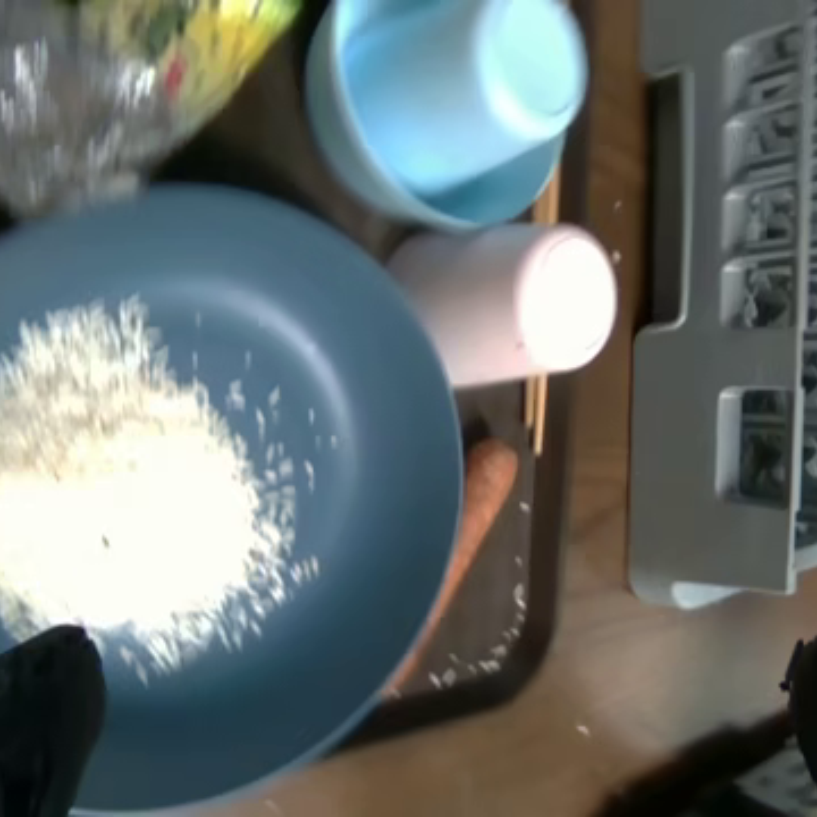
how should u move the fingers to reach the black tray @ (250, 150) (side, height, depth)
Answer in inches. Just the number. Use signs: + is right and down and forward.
-3.0, -1.4, 9.2
